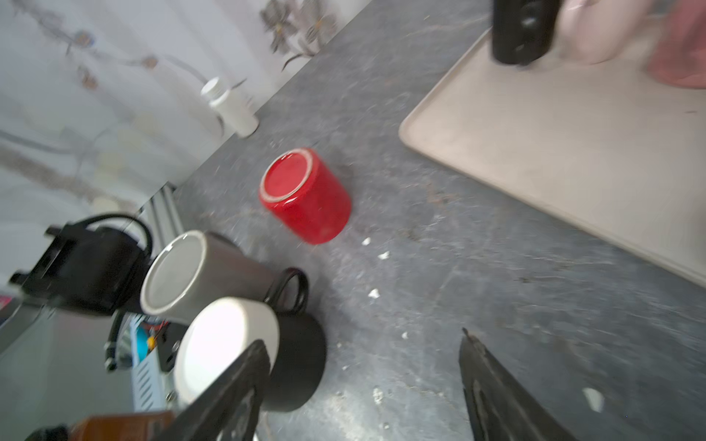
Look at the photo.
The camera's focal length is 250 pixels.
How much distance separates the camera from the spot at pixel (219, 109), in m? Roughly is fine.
0.49 metres
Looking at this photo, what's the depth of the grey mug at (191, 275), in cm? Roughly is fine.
23 centimetres
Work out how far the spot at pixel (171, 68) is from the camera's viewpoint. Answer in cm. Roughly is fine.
50 centimetres
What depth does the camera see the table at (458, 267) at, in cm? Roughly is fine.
25 centimetres
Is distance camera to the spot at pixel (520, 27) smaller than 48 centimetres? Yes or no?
yes
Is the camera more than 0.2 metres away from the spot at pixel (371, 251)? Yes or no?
yes
